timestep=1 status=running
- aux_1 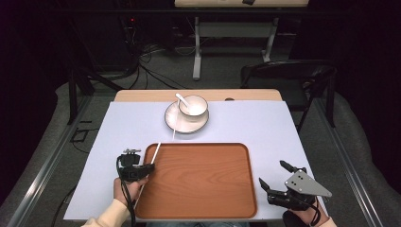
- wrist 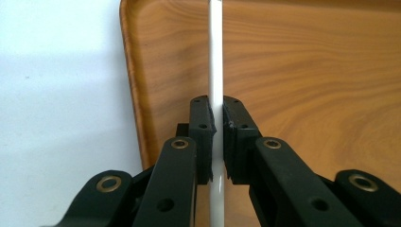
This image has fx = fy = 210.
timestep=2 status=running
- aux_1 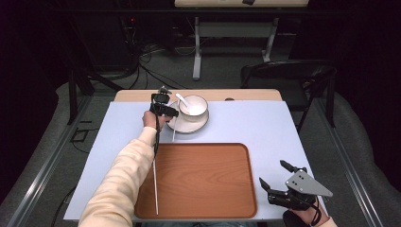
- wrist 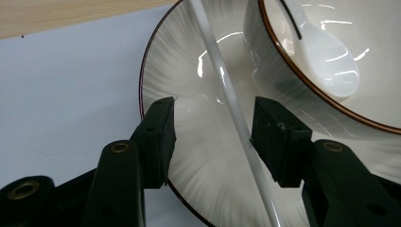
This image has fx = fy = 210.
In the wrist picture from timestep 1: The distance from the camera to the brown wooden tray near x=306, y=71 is 6.1 inches.
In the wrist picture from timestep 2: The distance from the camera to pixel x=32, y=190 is 2.2 inches.
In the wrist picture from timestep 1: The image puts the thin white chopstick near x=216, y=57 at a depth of 3.7 inches.
